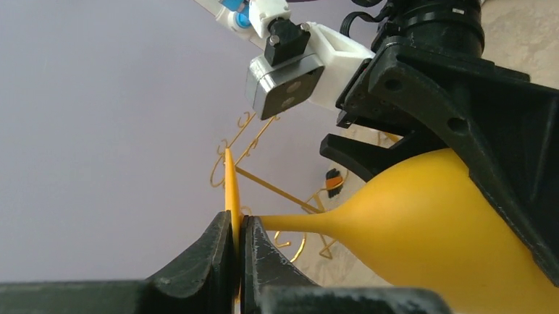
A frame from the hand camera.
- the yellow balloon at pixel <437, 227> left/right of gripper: right
